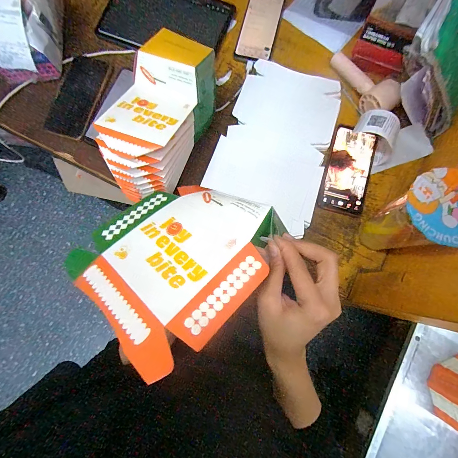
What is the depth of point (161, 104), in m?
0.38
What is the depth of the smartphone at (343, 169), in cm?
47.4
